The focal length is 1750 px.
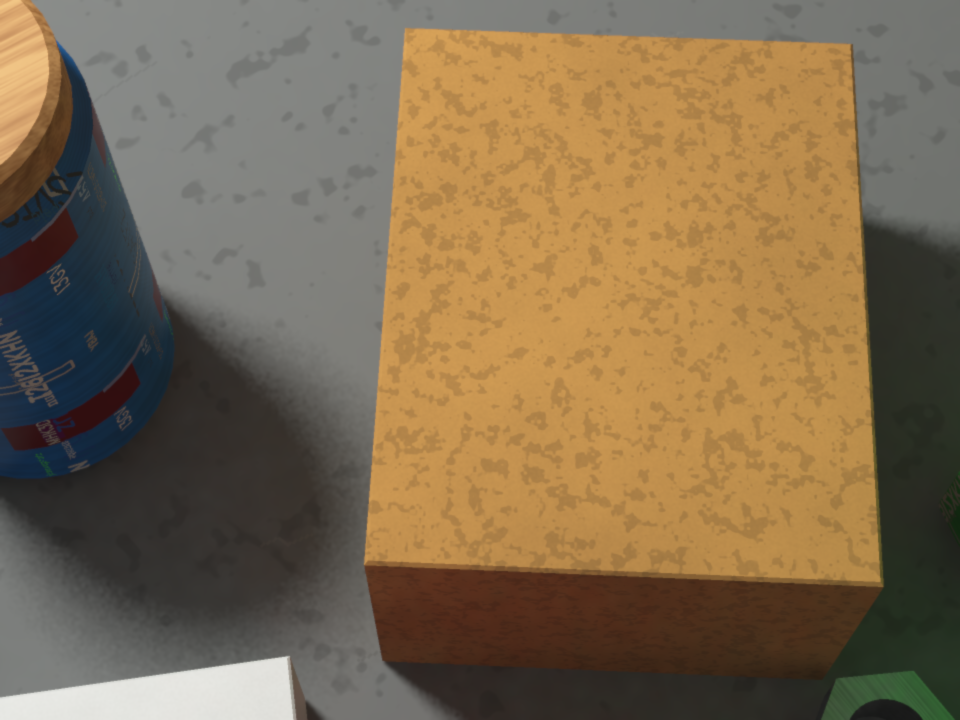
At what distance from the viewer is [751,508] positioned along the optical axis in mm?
371

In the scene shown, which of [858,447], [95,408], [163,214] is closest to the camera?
[858,447]

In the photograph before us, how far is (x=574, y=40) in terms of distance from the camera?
1.388 ft

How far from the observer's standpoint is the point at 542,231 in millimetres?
400

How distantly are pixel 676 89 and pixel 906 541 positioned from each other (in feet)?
0.428

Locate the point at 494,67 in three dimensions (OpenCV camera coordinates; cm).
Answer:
(0.3, -7.0, 42.0)

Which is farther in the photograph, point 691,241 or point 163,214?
point 163,214

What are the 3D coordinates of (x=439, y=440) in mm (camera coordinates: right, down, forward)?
(-9, 17, 378)

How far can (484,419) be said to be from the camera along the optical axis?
1.248 feet

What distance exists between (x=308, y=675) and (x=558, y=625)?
0.071 meters

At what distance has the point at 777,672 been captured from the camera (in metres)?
0.427

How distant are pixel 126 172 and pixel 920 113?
8.94 inches

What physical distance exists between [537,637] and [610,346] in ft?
0.238

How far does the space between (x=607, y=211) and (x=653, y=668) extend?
0.113 m

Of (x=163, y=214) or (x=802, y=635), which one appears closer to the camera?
(x=802, y=635)

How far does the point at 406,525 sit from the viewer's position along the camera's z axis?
1.214ft

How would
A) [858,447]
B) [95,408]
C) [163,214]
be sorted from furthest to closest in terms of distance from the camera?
[163,214]
[95,408]
[858,447]

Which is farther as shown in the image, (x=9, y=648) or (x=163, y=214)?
(x=163, y=214)

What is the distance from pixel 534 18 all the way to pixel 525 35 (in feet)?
0.316

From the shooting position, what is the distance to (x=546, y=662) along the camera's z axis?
16.84 inches

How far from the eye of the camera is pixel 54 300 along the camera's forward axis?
1.244 feet

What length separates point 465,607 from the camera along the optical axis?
390 millimetres

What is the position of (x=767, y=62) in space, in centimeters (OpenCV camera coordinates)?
(6.9, -7.1, 42.0)
